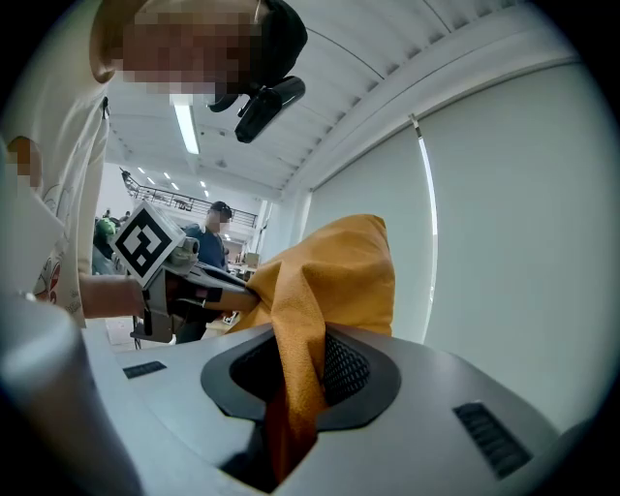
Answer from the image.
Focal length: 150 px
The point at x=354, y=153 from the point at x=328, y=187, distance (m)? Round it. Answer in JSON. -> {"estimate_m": 0.6}
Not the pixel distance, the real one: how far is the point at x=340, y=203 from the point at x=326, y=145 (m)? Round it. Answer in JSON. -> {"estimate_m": 0.8}
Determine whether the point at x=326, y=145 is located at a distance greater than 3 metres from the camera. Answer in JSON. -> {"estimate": false}
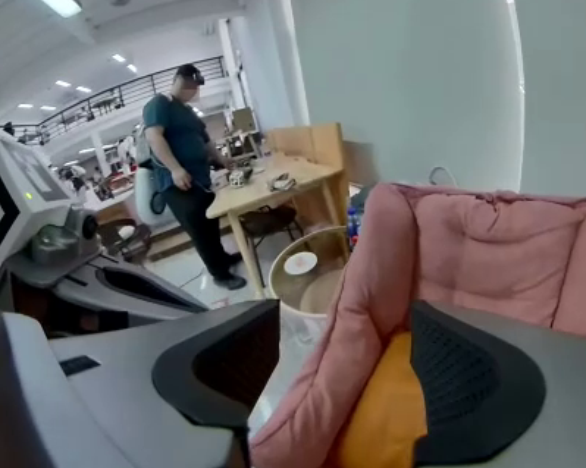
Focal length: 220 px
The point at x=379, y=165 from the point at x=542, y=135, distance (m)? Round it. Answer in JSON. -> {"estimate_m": 0.9}
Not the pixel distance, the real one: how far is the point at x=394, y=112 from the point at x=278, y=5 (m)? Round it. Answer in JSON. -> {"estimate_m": 1.6}
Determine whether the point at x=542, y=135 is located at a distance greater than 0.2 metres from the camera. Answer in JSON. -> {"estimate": true}
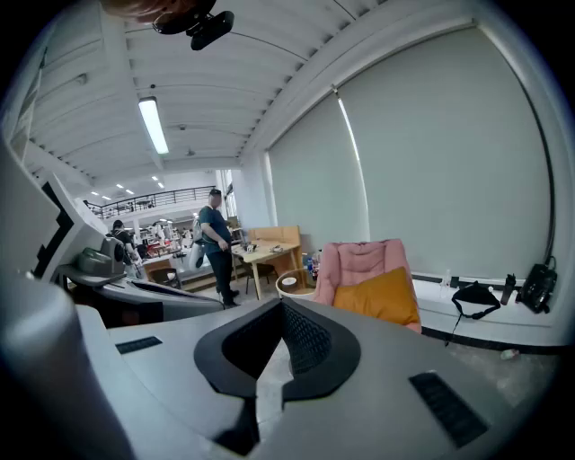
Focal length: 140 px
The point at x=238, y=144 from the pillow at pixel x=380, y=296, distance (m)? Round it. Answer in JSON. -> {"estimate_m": 3.4}
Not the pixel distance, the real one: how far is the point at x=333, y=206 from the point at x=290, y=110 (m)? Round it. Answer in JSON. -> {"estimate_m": 1.5}
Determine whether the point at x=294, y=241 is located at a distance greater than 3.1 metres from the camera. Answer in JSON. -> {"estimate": false}
